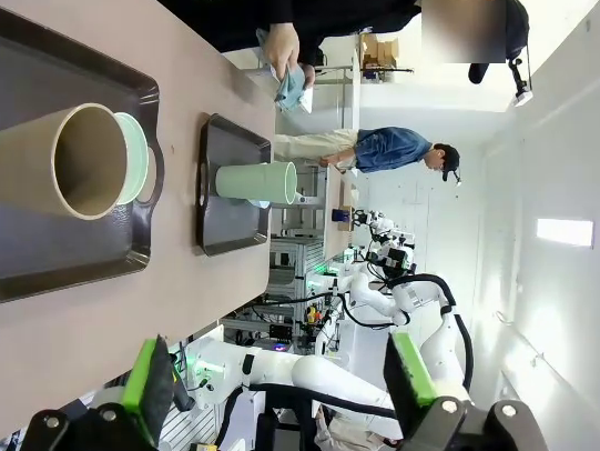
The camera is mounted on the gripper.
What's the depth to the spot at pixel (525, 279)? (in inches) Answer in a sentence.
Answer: Along the camera's viewing axis, the spot at pixel (525, 279) is 131.4in out.
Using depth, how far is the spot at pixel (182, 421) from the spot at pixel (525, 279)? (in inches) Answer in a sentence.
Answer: The Euclidean distance from the spot at pixel (182, 421) to the spot at pixel (525, 279) measures 132.9in.
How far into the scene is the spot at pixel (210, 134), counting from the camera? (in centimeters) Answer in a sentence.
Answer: In camera coordinates, the spot at pixel (210, 134) has a depth of 80.2cm.
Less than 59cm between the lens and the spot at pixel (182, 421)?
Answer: Nope.
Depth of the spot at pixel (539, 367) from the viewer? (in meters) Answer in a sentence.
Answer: Looking through the camera, the spot at pixel (539, 367) is about 2.756m away.
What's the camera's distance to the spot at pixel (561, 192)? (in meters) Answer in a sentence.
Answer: The distance from the camera to the spot at pixel (561, 192) is 2.734m.
